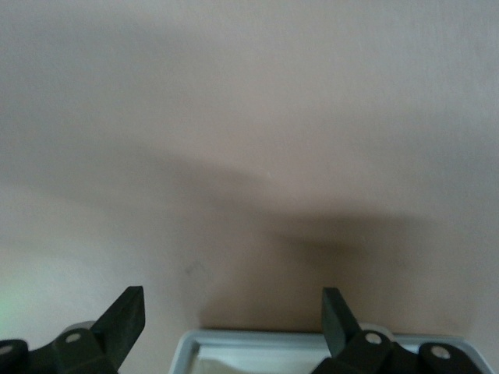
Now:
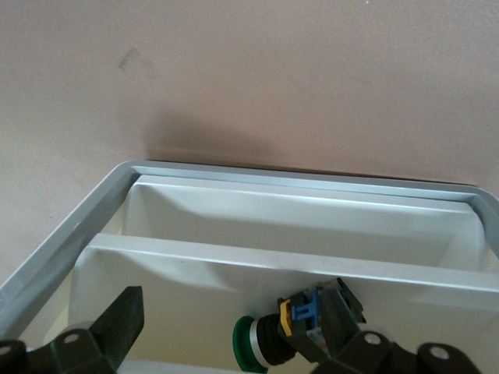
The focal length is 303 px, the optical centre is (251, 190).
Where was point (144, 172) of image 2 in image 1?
[204, 343]
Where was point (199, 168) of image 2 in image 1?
[246, 337]
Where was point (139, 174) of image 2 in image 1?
[199, 343]
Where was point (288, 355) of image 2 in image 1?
out of view
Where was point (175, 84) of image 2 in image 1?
[229, 283]
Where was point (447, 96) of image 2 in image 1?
[426, 287]
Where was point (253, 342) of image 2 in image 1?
out of view
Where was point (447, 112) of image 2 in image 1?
[427, 296]
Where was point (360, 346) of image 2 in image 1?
on the gripper
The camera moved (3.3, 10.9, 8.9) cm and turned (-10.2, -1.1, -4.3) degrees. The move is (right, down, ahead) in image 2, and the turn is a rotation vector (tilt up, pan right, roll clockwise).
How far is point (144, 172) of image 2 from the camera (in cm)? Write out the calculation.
Same point in image 1: (204, 343)
Lens distortion: small
Without the rotation = (204, 343) rotated by (10.2, 1.1, 4.3) degrees = (204, 277)
Shift in y = 277 - 172 = 105 px
Pixels from centre = 277 - 190 = 87 px
Depth = (focal length * move down - pixels from centre * move ahead) / shift = (303 * 10.9 - 87 * 8.9) / 105 = (3302.7 - 774.3) / 105 = 2528.4 / 105 = 24.1 cm
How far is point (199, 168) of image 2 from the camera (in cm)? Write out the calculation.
Same point in image 1: (246, 337)
Lens distortion: small
Without the rotation = (246, 337) rotated by (10.2, 1.1, 4.3) degrees = (244, 275)
Shift in y = 275 - 168 = 107 px
Pixels from centre = 275 - 190 = 85 px
Depth = (focal length * move down - pixels from centre * move ahead) / shift = (303 * 10.9 - 85 * 8.9) / 107 = (3302.7 - 756.5) / 107 = 2546.2 / 107 = 23.8 cm
